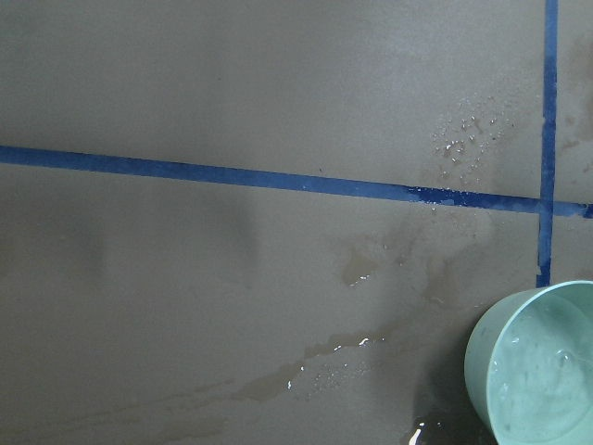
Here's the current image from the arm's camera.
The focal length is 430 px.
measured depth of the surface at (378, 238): 27.4 centimetres
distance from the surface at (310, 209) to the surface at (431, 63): 12.6 centimetres
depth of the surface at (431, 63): 28.3 centimetres
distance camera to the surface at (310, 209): 26.8 centimetres
